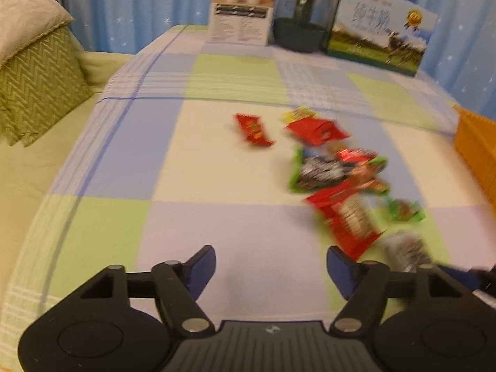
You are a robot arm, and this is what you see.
* **object length the shiny red packet @ (314, 130):** 7.5 centimetres
* **the shiny red packet @ (314, 130) distance from lens:** 28.8 centimetres
